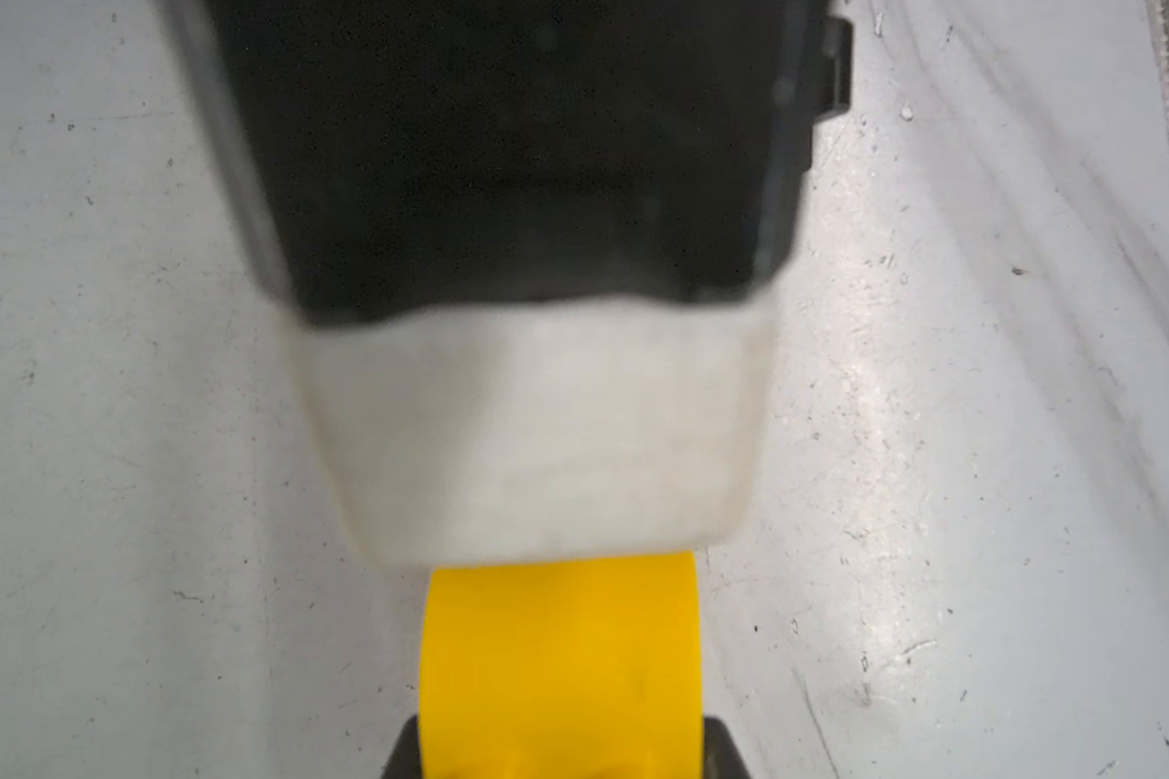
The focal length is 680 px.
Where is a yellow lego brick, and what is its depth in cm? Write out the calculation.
Position in the image: (559, 650)
Endpoints: (422, 759), (701, 759)
Size in pixels = 701 - 422 = 279 px
Real size ~ 3.0 cm
Distance = focal length * real size / size in pixels = 680 * 3.0 / 279 = 7.3 cm
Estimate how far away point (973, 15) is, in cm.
19.6
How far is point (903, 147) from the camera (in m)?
0.194
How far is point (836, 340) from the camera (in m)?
0.190
